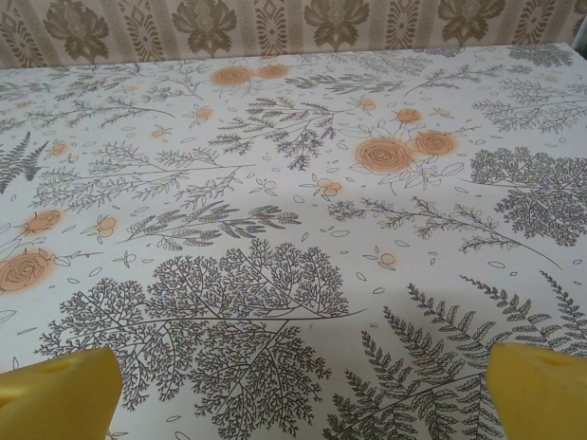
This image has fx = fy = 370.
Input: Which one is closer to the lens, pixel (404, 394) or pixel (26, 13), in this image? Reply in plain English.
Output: Pixel (404, 394) is nearer.
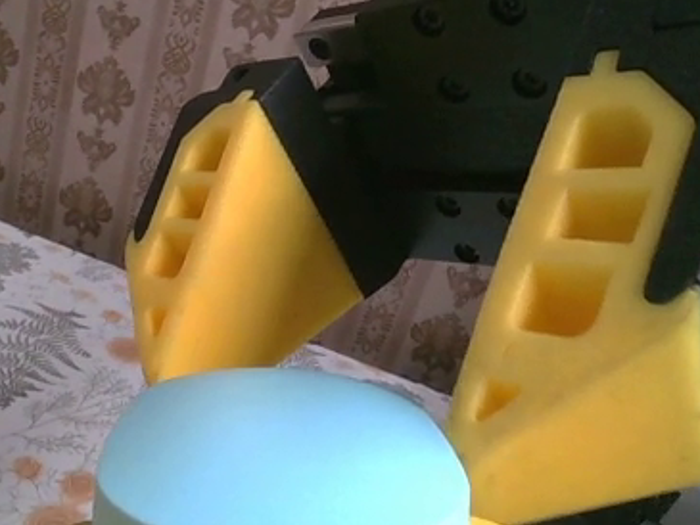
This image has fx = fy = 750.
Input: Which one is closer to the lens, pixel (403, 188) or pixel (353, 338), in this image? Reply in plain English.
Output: Pixel (403, 188) is nearer.
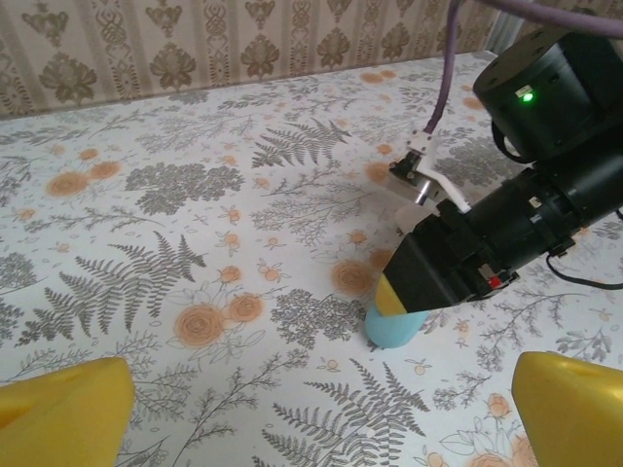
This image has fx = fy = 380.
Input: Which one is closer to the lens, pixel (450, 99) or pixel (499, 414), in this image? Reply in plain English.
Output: Pixel (499, 414) is nearer.
